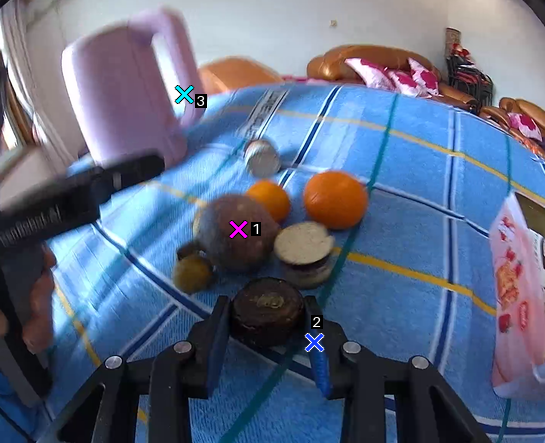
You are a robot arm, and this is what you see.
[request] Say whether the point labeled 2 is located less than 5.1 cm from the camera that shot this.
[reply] No
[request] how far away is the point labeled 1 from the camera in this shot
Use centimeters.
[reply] 12.5
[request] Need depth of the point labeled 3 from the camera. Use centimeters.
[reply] 22.1
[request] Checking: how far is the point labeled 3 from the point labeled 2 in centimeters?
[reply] 26.1
